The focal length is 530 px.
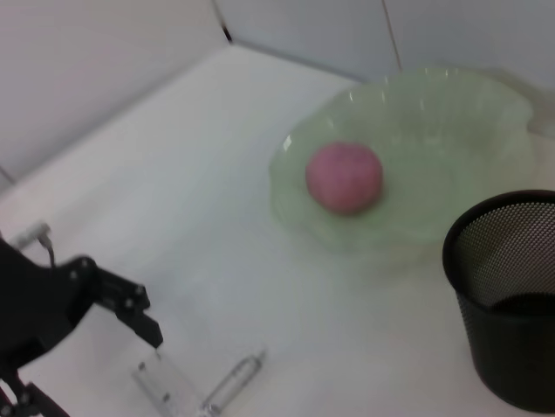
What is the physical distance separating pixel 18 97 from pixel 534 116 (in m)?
0.65

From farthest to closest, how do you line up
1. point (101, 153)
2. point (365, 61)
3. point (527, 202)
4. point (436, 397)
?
point (101, 153), point (365, 61), point (436, 397), point (527, 202)

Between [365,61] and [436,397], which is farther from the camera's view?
[365,61]

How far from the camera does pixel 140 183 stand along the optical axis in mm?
654

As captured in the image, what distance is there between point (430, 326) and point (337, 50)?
1.263 feet

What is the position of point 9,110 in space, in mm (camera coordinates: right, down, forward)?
(-374, -136, 748)

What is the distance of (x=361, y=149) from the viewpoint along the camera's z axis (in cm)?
44.9

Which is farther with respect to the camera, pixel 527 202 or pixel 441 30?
pixel 441 30

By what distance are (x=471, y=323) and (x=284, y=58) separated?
559 millimetres

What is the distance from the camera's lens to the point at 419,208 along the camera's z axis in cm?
44.7

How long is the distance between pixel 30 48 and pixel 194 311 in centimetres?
48.1

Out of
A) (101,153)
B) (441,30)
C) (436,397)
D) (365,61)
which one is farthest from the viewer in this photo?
(101,153)

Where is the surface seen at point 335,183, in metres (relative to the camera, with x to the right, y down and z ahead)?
(0.048, -0.021, 0.438)

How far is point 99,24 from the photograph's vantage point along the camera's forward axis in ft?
2.50

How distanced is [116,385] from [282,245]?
0.595ft

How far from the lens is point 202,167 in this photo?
62.9 cm

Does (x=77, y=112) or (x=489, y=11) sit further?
(x=77, y=112)

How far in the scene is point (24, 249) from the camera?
642mm

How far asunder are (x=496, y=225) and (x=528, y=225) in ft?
0.06

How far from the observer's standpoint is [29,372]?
487mm

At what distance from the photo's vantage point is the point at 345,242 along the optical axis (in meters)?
0.40

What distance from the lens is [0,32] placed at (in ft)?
2.30

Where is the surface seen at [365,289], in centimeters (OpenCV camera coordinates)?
(6.9, 6.4, 41.3)
